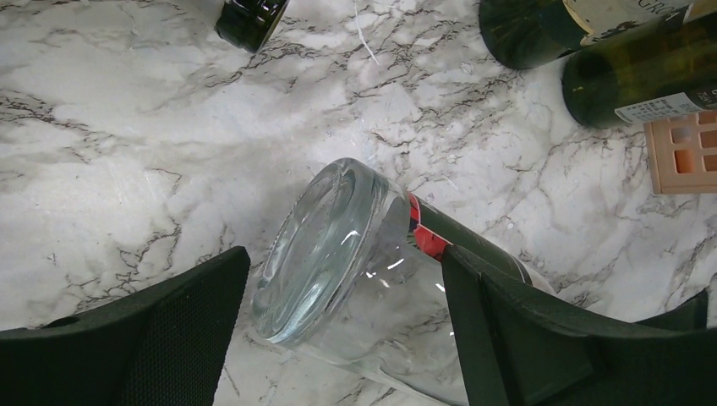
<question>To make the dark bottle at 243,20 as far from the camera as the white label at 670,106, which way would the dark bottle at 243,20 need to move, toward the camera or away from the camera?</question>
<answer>Away from the camera</answer>
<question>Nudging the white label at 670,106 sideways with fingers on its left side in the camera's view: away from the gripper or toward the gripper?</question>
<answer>Away from the gripper</answer>
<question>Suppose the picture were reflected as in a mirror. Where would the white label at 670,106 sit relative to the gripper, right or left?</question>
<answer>Left</answer>
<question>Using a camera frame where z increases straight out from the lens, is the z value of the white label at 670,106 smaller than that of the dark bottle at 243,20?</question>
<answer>No</answer>
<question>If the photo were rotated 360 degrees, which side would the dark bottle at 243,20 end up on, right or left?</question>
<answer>Left</answer>
